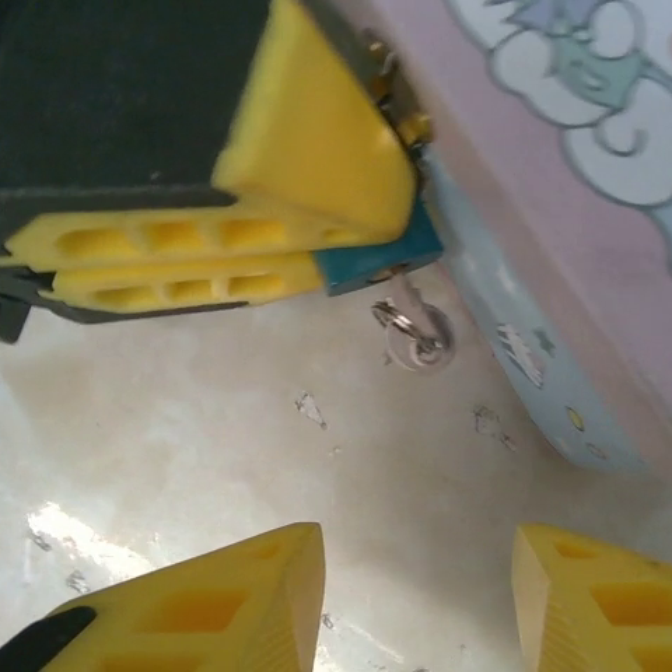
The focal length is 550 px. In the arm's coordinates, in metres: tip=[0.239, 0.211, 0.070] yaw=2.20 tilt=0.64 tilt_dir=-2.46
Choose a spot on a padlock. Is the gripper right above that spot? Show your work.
Padlock: at (382, 261)
Going straight down, the gripper lands at: (426, 509)
Gap right in the picture ≈ -0.006 m
Gap up in the picture ≈ 0.051 m
Picture right, in the arm's axes = (cos(yaw), sin(yaw)) = (cos(2.20), sin(2.20)) = (-0.589, 0.808)
Picture up, in the arm's axes = (-sin(yaw), cos(yaw)) = (-0.808, -0.589)
Move = gap right · picture right + gap up · picture up = -0.006 · (-0.589, 0.808) + 0.051 · (-0.808, -0.589) = (-0.038, -0.035) m
Target = tip + move = (0.239, 0.211) + (-0.038, -0.035) = (0.201, 0.176) m
Length of the move = √((-0.038)² + (-0.035)²) = 0.052 m
Lined up (within 0.02 m)? 0.052 ≥ 0.02, so no
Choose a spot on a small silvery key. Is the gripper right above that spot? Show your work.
Small silvery key: at (420, 335)
Going straight down, the gripper lands at: (426, 509)
Gap right in the picture ≈ -0.001 m
Gap up in the picture ≈ 0.049 m
Picture right, in the arm's axes = (cos(yaw), sin(yaw)) = (cos(2.20), sin(2.20)) = (-0.589, 0.808)
Picture up, in the arm's axes = (-sin(yaw), cos(yaw)) = (-0.808, -0.589)
Move = gap right · picture right + gap up · picture up = -0.001 · (-0.589, 0.808) + 0.049 · (-0.808, -0.589) = (-0.039, -0.030) m
Target = tip + move = (0.239, 0.211) + (-0.039, -0.030) = (0.200, 0.181) m
Length of the move = √((-0.039)² + (-0.030)²) = 0.049 m
Lined up (within 0.02 m)? 0.049 ≥ 0.02, so no
